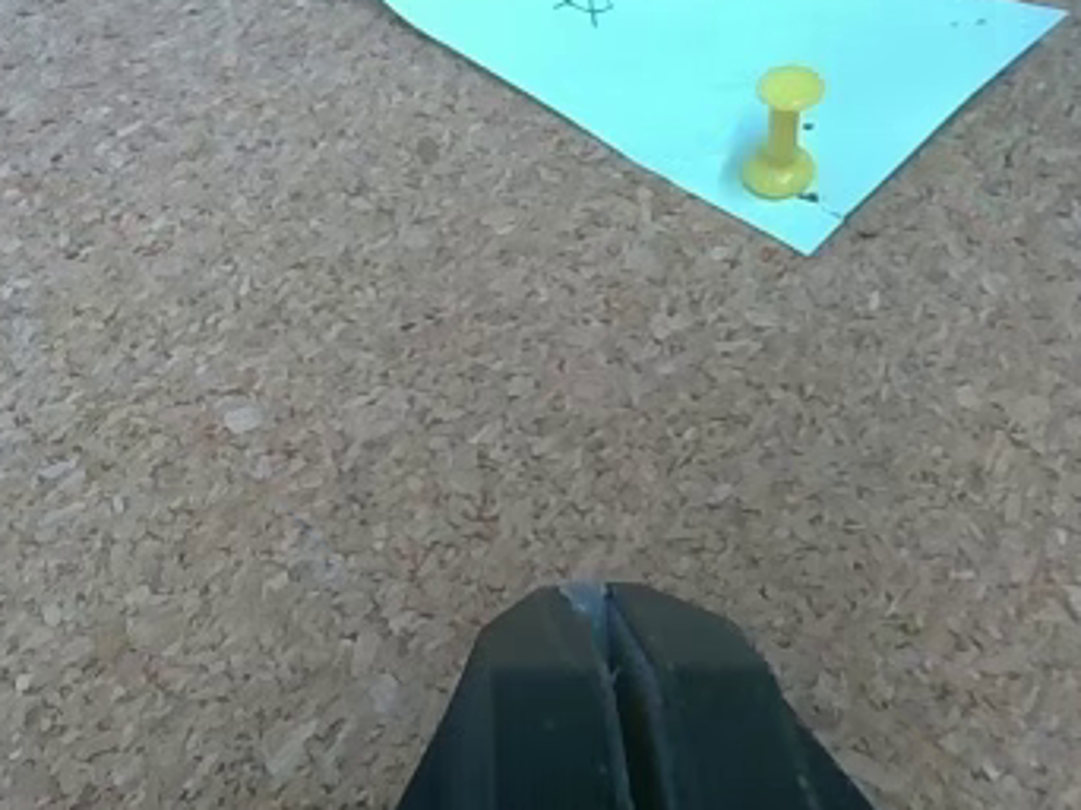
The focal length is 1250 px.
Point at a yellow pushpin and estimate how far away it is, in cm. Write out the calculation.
Location: (782, 169)
Edge pixels: (776, 199), (791, 64)
Size in pixels = √((791 - 776)² + (199 - 64)²) = 136 px
True size ≈ 1.4 cm
Depth = focal length × true size / size in pixels = 1250 × 1.4 / 136 = 12.9 cm
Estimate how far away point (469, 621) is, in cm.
10.6
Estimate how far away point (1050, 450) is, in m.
0.11
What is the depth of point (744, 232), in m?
0.13
